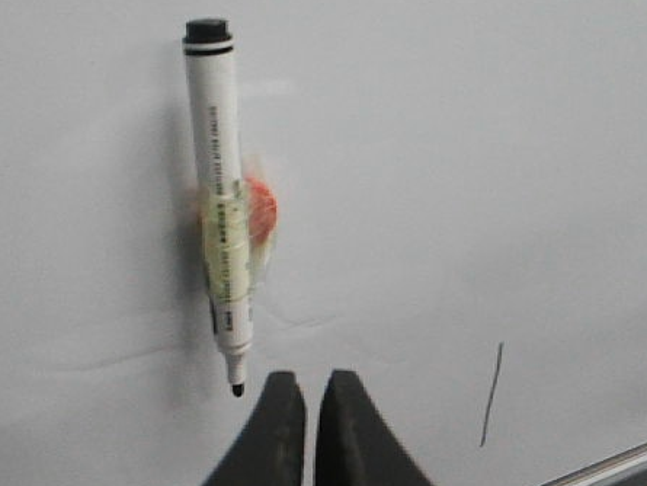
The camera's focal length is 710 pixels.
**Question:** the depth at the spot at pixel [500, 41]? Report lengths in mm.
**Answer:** 285 millimeters

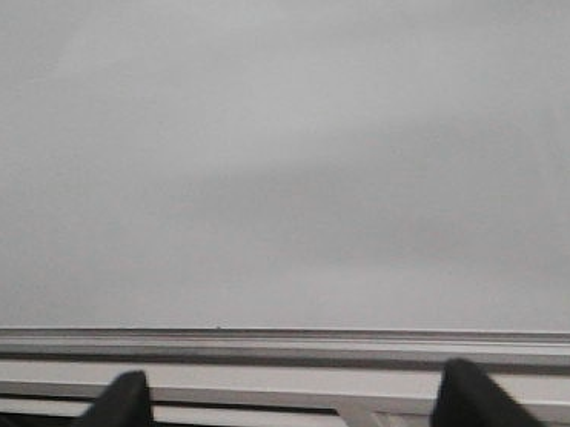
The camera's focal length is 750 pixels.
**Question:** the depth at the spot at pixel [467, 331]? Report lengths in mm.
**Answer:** 305 millimeters

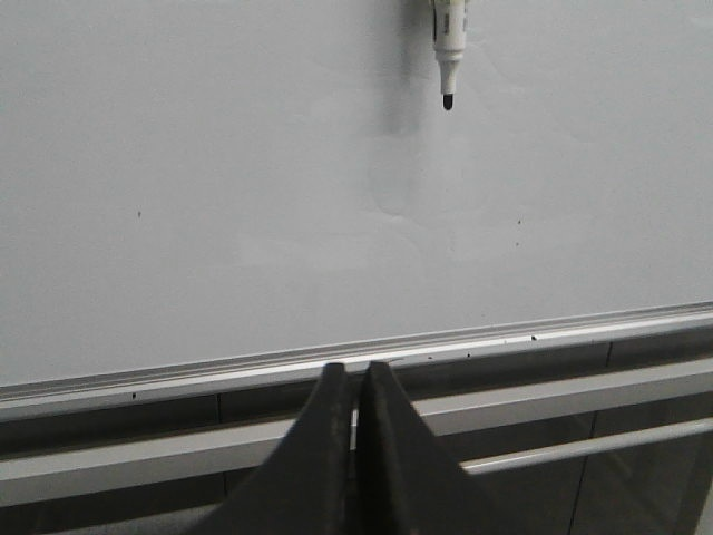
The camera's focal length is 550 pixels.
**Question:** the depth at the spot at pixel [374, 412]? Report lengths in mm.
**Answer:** 89 millimeters

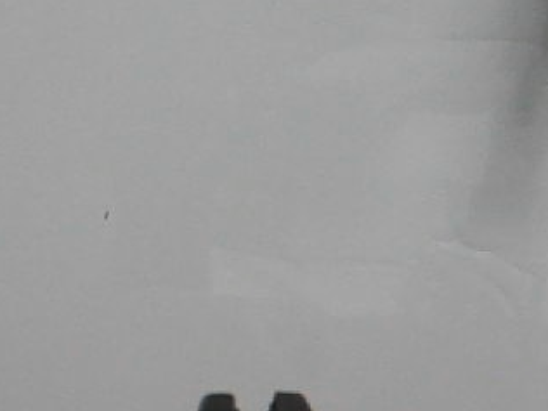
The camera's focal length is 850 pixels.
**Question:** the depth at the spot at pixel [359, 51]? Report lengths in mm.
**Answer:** 268 millimeters

